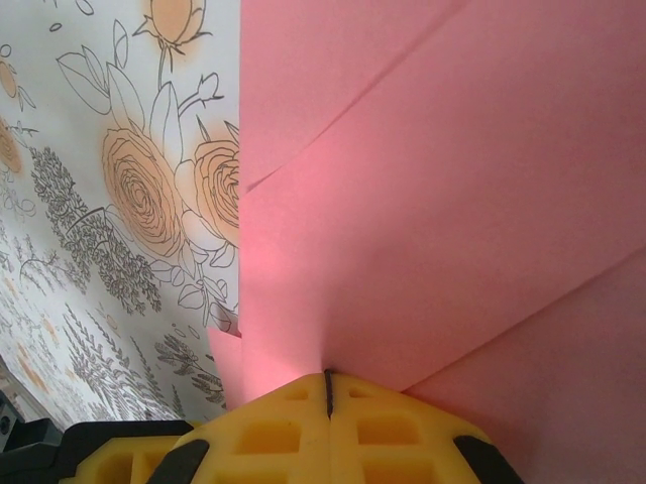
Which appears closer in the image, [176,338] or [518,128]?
[518,128]

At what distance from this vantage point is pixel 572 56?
0.043 meters

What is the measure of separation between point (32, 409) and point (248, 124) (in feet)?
2.062

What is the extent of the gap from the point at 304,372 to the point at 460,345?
1.71 inches

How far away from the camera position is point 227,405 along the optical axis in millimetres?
135

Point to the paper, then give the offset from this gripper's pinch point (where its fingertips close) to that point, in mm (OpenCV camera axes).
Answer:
(444,202), offset (16, -41, -35)

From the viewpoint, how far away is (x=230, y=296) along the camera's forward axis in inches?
4.16

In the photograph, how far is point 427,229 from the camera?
62mm

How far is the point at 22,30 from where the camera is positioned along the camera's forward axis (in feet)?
0.382

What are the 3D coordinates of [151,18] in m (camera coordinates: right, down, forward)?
(-0.036, -0.046, 0.081)

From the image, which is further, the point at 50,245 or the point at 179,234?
the point at 50,245

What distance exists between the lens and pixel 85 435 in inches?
4.92

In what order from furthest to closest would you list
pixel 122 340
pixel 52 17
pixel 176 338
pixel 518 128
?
pixel 122 340 → pixel 176 338 → pixel 52 17 → pixel 518 128

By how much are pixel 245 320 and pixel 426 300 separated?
53 millimetres

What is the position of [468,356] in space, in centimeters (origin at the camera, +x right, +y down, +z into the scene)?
(2.4, 2.0, 6.7)

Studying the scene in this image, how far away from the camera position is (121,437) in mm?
128

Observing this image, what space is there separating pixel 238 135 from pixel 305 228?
23 mm

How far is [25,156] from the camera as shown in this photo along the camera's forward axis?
0.158m
